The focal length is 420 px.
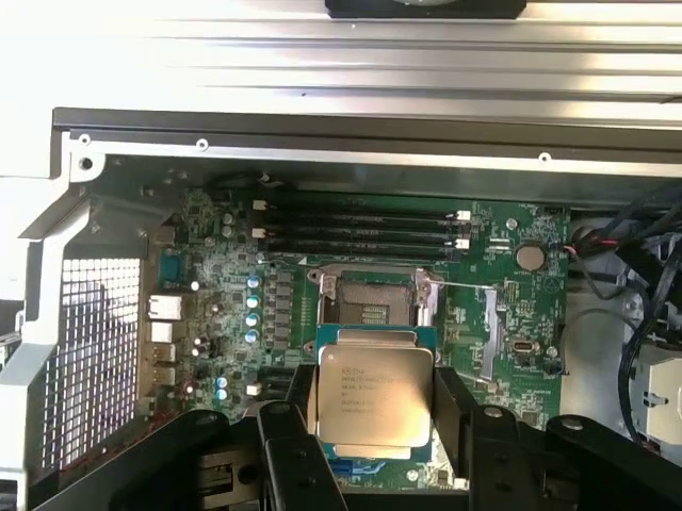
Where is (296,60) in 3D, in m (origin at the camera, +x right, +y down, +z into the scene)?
(-0.018, -0.085, 0.177)

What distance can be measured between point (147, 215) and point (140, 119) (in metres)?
0.092

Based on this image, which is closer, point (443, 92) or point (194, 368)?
point (443, 92)

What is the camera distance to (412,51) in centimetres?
17.7

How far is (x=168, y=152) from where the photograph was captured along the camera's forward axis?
0.173 meters

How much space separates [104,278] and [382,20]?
203mm

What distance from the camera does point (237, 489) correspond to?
0.327 feet

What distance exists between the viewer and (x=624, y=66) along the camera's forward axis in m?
0.174

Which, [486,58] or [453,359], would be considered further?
[453,359]

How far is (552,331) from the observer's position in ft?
1.029

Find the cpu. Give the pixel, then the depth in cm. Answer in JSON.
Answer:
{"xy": [375, 399], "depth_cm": 14.2}

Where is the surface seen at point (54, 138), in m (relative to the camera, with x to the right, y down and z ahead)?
(-0.121, -0.052, 0.175)

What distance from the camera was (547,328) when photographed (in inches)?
12.37

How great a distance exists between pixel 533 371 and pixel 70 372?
0.303m

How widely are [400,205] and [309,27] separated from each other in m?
0.164

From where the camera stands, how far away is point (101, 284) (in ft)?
0.788

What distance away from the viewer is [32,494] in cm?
18.3

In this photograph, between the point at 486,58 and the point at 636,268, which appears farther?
the point at 636,268
